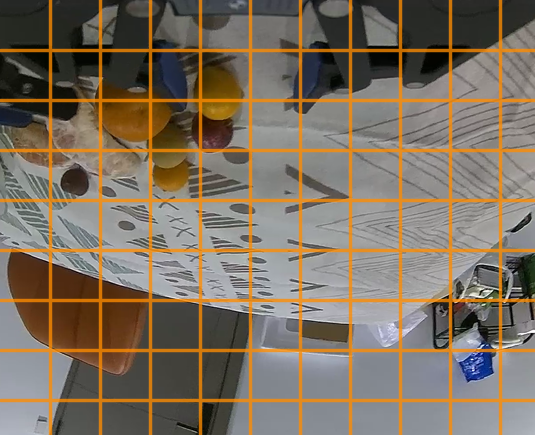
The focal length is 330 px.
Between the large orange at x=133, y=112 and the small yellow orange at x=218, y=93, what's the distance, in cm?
4.4
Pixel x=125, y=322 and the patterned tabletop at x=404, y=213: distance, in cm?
62.8
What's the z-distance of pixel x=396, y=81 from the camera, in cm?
14.4
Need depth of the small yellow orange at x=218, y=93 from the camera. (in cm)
14.8
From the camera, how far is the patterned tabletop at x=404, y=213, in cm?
22.7
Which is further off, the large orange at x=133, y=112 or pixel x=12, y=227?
pixel x=12, y=227
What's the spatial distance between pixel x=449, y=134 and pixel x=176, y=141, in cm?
16.2
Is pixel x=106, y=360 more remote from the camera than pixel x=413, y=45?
yes
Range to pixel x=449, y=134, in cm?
16.3
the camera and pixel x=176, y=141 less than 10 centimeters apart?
no
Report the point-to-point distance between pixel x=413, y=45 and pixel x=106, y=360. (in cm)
83.7
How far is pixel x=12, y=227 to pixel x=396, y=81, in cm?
53.6
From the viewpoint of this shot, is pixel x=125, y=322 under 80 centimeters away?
yes
